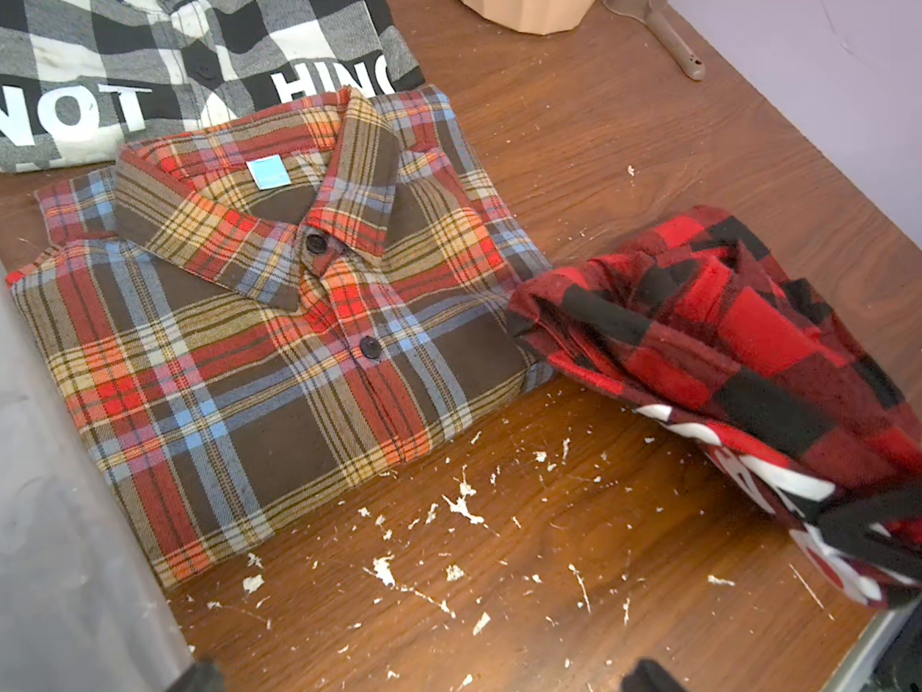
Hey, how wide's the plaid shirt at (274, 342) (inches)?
approx. 11.4 in
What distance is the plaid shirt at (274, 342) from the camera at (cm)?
approx. 27.4 cm
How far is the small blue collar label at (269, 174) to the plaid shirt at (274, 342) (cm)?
approx. 10.0 cm
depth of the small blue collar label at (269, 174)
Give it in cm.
approx. 29.7 cm
